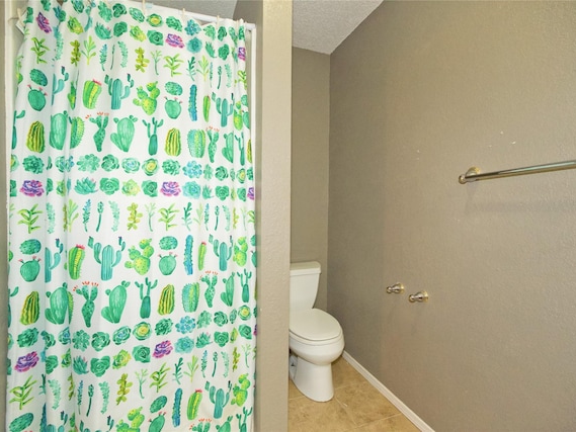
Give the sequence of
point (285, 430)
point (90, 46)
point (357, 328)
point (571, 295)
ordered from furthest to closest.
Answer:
point (357, 328)
point (285, 430)
point (90, 46)
point (571, 295)

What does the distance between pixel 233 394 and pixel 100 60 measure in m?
1.70

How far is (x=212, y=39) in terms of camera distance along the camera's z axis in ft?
4.07

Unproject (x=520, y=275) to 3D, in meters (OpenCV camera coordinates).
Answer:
(0.92, 0.23, 1.03)

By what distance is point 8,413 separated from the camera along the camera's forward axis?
101cm

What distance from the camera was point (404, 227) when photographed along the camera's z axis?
1.57 m

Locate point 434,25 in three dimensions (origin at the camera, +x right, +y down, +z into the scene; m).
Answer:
(0.77, -1.01, 1.37)

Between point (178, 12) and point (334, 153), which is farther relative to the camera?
point (334, 153)

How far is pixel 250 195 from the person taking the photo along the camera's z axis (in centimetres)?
130

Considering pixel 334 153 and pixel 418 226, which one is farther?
pixel 334 153

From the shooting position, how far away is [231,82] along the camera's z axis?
1.27m

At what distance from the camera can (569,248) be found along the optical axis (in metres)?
0.90

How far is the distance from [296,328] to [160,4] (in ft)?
7.63

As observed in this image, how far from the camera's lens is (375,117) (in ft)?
5.93

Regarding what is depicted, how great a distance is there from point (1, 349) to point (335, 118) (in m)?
2.48

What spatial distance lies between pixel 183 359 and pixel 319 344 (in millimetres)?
777

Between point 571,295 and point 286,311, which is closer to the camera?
point 571,295

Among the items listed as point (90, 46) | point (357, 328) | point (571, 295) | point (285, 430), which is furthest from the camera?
point (357, 328)

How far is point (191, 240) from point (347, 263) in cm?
131

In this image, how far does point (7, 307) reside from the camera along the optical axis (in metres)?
1.06

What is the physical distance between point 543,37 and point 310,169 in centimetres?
155

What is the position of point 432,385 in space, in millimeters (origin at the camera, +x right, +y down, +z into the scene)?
(774, 912, 1389)

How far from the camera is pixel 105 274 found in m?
1.10
